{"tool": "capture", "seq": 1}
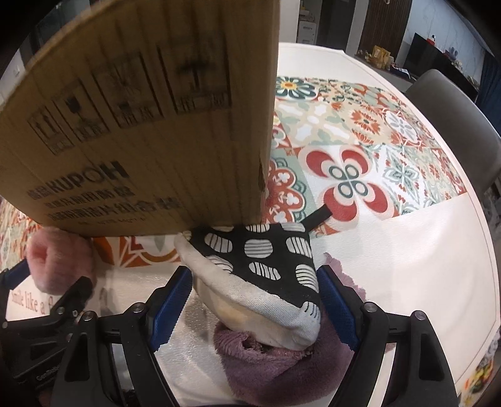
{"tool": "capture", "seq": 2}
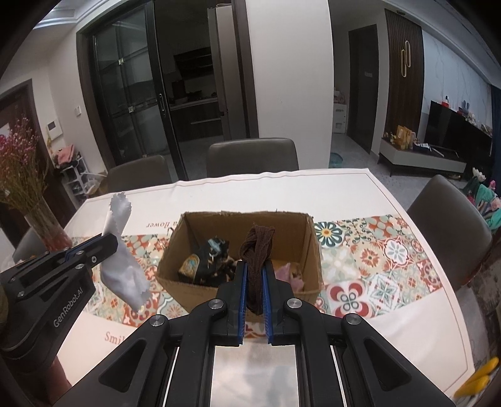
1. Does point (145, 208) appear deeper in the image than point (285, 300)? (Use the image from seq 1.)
yes
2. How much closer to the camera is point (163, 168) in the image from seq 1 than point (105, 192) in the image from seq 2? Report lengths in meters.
1.482
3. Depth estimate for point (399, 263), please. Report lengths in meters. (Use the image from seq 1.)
0.139
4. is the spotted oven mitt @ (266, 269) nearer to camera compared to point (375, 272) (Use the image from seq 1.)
yes
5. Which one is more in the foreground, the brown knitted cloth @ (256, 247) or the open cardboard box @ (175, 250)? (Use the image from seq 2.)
brown knitted cloth
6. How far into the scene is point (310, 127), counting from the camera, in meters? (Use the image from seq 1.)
0.212
